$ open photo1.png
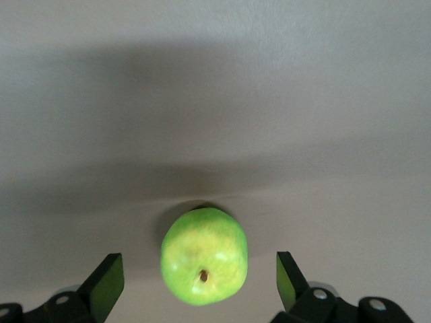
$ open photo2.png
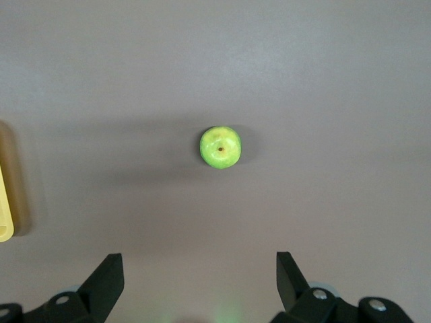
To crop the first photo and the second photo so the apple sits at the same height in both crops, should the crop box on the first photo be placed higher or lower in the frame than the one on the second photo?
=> lower
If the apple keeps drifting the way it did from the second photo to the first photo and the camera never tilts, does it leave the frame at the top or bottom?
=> bottom
